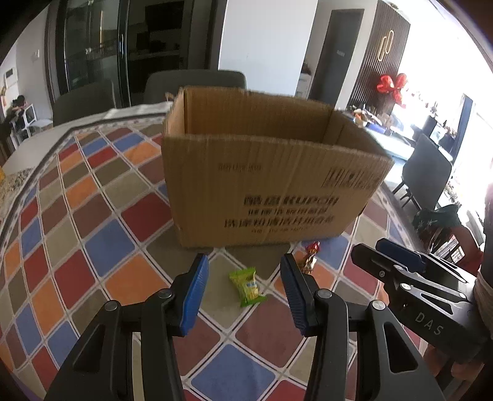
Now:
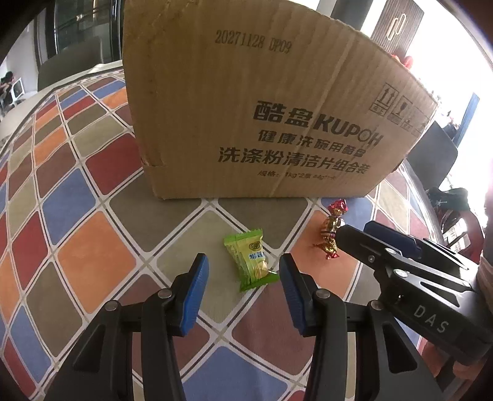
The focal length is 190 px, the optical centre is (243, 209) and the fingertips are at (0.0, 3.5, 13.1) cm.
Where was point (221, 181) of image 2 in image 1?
[227, 237]
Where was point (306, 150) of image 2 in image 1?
[281, 216]
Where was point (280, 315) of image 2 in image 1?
[268, 324]
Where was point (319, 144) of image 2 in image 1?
[289, 211]
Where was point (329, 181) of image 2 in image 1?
[303, 230]
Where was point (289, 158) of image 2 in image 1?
[270, 221]
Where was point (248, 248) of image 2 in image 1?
[245, 279]
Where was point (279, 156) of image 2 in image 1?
[262, 221]
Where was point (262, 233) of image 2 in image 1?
[254, 270]
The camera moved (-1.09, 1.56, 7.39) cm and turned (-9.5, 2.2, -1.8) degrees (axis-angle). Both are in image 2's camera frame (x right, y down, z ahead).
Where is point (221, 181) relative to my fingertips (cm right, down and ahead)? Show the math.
In image 1: (227, 237)
Lens distortion: small
Without the rotation = (227, 237) rotated by (9.5, -2.2, 1.8) degrees = (219, 205)
Shift in y = 205 - 181 = 24 px
Pixels from centre = 205 - 209 = -4 px
Depth = (focal length * move down - pixels from centre * move ahead) / shift = (190 * 1.56 - (-4) * 7.39) / 24 = (296.4 - (-29.56)) / 24 = 325.96 / 24 = 13.6 cm
Right of the camera = (x - centre x) * depth / focal length = (221 - 243) * 13.6 / 190 = -1.6 cm
Down from the camera = (y - centre y) * depth / focal length = (181 - 209) * 13.6 / 190 = -2.0 cm
Offset = (right, down, depth) - fingertips = (-1.6, -2.0, 13.6) - (0.0, 3.5, 13.1) = (-1.6, -5.5, 0.5) cm
If I closed now, would that point be between the fingertips? no
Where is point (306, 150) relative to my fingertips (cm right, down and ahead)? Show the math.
In image 1: (281, 216)
Lens distortion: too large to triangulate
Depth ≈ 11.9 cm
Right of the camera ≈ 4.2 cm
Down from the camera ≈ -4.0 cm
Offset = (right, down, depth) - fingertips = (4.2, -4.0, 11.9) - (0.0, 3.5, 13.1) = (4.2, -7.5, -1.2) cm
If I closed now, would that point be between the fingertips? no
